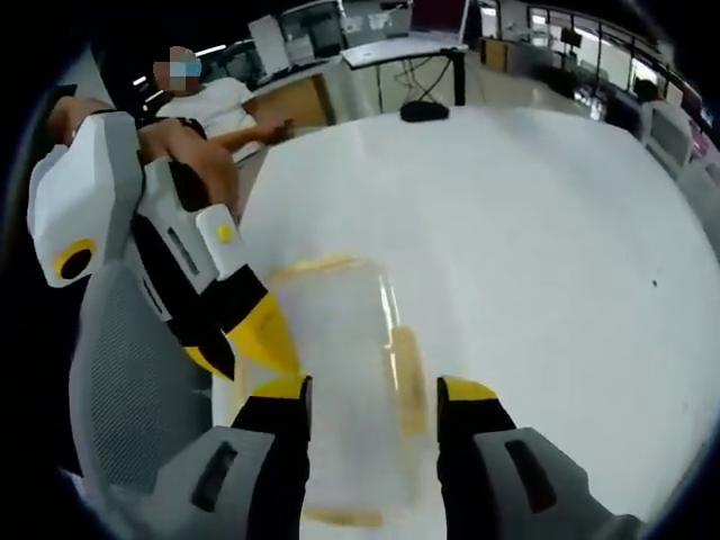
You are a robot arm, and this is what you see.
In camera coordinates, point (462, 237) has a depth of 9.2 inches.
From where the picture was taken, the container at (343, 383) is about 7.4 inches away.
The scene depth at point (423, 444) is 5.8 inches.
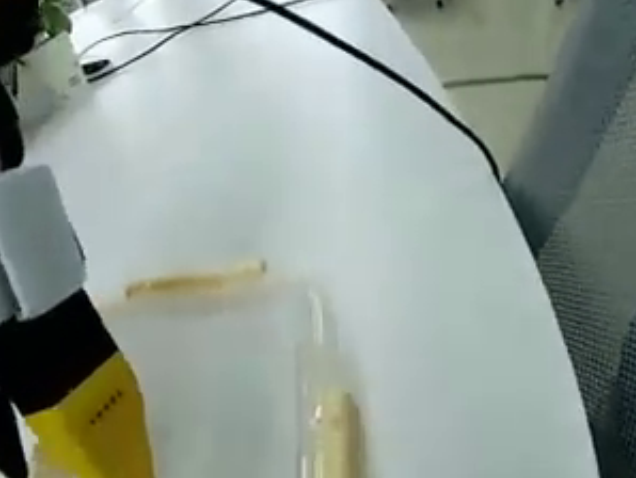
In camera coordinates, point (314, 246) has a depth of 10.8 inches.
From where the picture was taken, the white tabletop at (299, 141) is about 14.2 inches away.
The scene depth at point (509, 404) is 7.2 inches.
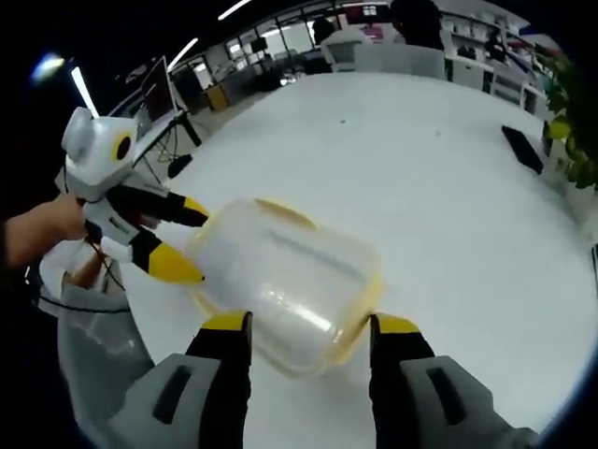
In camera coordinates, point (441, 280) has a depth of 6.5 inches.
From where the picture was taken, point (453, 221) is about 7.7 inches away.
The scene depth at point (267, 172) is 13.6 inches.
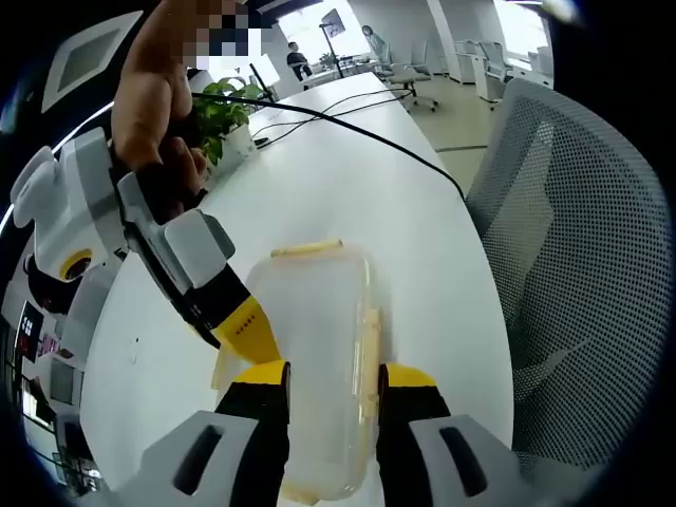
In camera coordinates, the white table at (349, 180) has a depth of 13.6 inches.
From where the picture was taken, point (456, 311) is about 6.8 inches away.
The scene depth at point (338, 433) is 5.7 inches.
